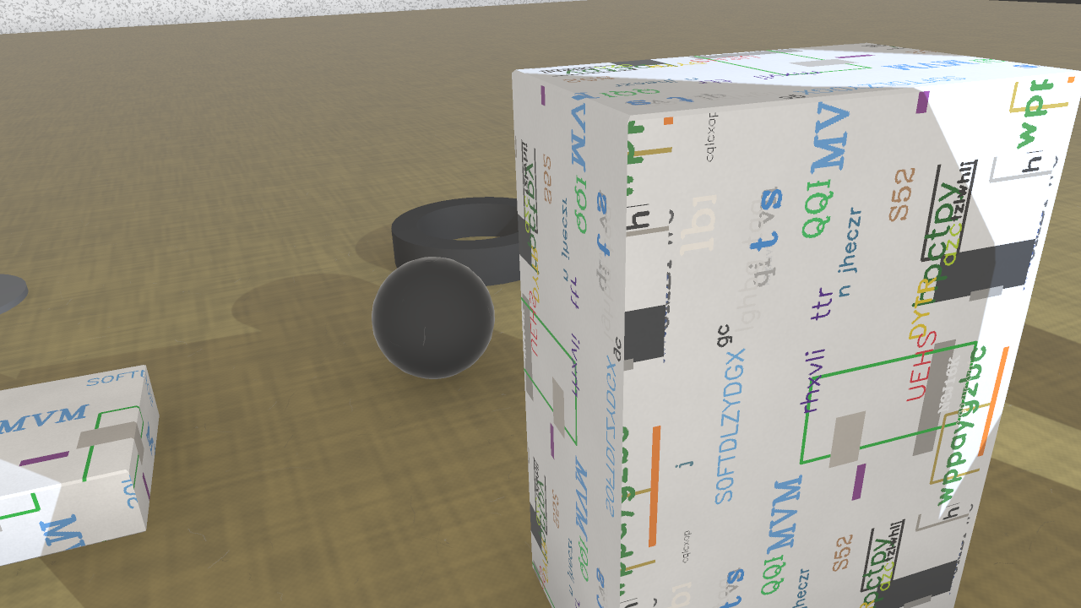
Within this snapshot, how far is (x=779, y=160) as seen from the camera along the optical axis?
0.147 m

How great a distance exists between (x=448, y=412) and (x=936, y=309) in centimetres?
21.7

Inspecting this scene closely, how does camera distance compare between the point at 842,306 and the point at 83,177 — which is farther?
the point at 83,177

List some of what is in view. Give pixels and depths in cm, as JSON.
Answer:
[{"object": "ball", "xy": [432, 317], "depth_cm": 33.8}]

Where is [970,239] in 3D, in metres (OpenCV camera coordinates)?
(0.094, -0.014, 0.171)

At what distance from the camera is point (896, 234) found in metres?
0.164

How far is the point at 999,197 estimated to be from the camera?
169 mm

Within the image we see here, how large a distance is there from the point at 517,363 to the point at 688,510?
214 mm

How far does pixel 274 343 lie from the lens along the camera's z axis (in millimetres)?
411

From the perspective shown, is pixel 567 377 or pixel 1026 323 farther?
pixel 1026 323

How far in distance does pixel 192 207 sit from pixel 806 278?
1.950 ft

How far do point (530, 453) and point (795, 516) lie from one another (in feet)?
0.259

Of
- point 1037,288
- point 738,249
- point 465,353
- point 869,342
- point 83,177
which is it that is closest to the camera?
point 738,249

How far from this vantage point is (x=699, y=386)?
0.162 m

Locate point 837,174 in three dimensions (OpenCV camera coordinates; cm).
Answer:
(5.8, -2.5, 15.3)

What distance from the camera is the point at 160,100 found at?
1.143 m

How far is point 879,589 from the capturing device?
0.687 feet

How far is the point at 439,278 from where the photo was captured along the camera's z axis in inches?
13.57
